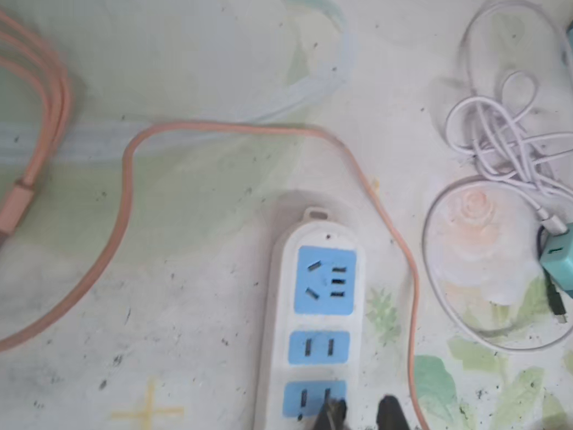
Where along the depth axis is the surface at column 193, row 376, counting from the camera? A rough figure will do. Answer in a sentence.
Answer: The camera depth at the surface at column 193, row 376 is 215 millimeters.
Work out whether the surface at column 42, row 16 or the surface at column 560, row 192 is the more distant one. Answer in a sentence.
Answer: In this photo, of the surface at column 42, row 16 and the surface at column 560, row 192, the more distant one is the surface at column 560, row 192.
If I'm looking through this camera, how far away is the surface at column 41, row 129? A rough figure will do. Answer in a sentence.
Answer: The estimated depth of the surface at column 41, row 129 from the camera is 214 millimeters.
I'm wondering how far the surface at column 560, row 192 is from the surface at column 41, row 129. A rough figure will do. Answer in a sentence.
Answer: The actual distance between the surface at column 41, row 129 and the surface at column 560, row 192 is close to 344 millimeters.
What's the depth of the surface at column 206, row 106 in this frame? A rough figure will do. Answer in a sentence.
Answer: The camera sees the surface at column 206, row 106 at a depth of 233 millimeters.
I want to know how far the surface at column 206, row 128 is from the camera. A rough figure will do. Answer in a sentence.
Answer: The image puts the surface at column 206, row 128 at a depth of 228 millimeters.
